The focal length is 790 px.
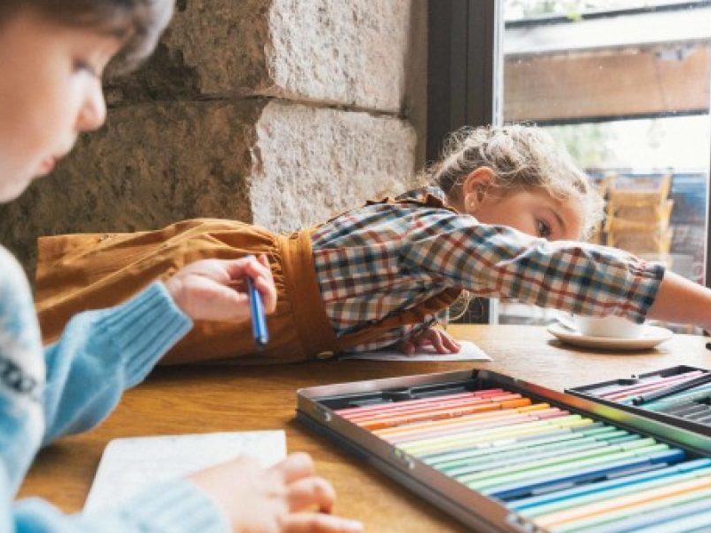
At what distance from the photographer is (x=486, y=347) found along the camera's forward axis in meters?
1.13

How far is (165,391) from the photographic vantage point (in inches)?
33.4

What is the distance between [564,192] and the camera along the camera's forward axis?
131 centimetres

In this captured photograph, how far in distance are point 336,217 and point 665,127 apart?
1.03 meters

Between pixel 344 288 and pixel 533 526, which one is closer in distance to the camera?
pixel 533 526

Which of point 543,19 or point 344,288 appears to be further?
point 543,19

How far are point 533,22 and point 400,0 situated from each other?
1.12 ft

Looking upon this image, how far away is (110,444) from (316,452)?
6.4 inches

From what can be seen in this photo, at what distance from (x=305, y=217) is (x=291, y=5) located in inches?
15.1

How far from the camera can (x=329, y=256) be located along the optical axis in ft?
3.46

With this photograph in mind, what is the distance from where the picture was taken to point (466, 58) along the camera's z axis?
1.90m

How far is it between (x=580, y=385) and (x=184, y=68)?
90cm

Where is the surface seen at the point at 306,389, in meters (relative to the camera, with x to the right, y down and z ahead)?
(-0.04, 0.11, 0.71)

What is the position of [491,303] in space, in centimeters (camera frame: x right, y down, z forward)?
(34, 9, 199)

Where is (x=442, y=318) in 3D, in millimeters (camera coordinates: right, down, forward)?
(145, 87, 1335)

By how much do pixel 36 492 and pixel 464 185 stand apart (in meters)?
0.96

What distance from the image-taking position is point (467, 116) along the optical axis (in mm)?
1918

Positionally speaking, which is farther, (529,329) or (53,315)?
(529,329)

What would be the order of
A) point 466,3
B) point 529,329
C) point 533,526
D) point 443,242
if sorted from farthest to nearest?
1. point 466,3
2. point 529,329
3. point 443,242
4. point 533,526

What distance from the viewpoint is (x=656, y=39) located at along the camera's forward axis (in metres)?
1.84

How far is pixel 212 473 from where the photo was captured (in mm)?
479

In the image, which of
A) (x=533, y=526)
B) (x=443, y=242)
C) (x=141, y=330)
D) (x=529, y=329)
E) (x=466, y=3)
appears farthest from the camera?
(x=466, y=3)

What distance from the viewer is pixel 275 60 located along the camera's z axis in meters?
1.33
